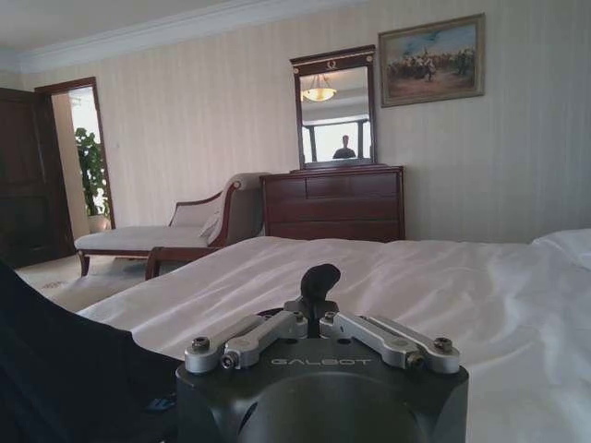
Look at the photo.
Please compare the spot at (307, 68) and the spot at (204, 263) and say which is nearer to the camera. the spot at (204, 263)
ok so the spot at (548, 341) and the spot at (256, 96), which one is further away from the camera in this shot the spot at (256, 96)
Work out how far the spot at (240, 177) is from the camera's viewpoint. approximately 2.86m
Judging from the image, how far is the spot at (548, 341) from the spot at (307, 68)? approximately 3.09m
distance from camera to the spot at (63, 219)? approximately 4.44m
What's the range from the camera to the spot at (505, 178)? approximately 2.90m
